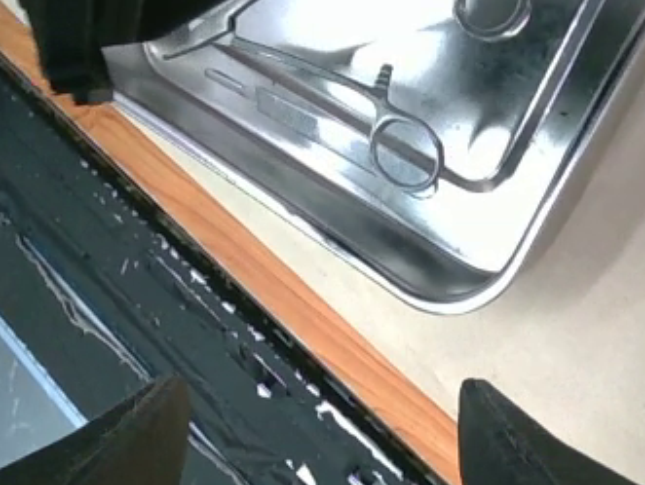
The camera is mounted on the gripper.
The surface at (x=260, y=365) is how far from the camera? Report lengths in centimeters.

34.7

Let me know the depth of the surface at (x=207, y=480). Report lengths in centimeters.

36.5

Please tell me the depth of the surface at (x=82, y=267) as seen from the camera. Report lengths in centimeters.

41.4

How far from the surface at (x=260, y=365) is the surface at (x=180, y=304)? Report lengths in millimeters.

55

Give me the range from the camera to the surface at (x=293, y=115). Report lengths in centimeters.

32.4

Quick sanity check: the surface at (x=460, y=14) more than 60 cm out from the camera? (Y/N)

N.

